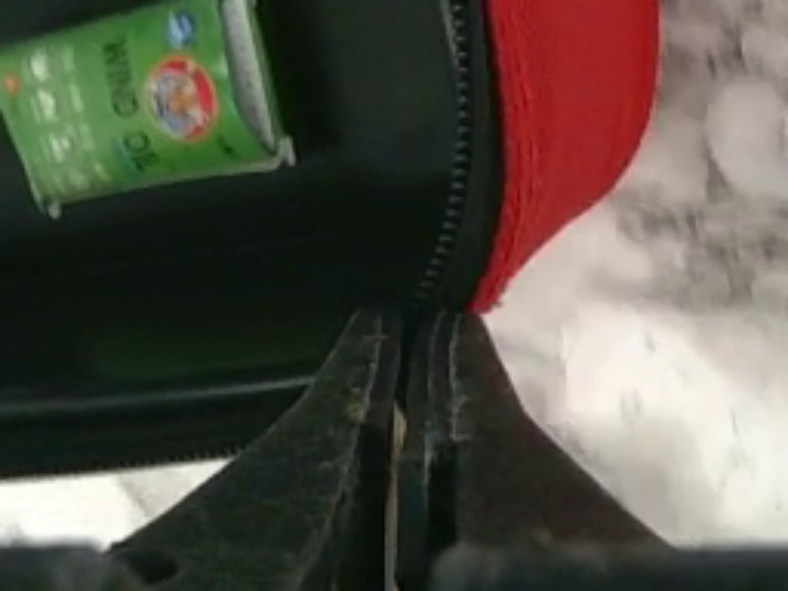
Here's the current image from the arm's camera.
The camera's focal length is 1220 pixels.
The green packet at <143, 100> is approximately 3 cm in width.
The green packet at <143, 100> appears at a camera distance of 22 cm.
